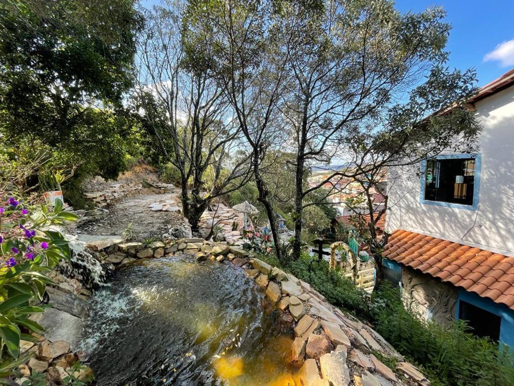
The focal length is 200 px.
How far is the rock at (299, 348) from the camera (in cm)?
223.0
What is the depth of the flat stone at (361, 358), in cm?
204.9
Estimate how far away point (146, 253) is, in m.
4.66
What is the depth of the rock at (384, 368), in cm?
212.7
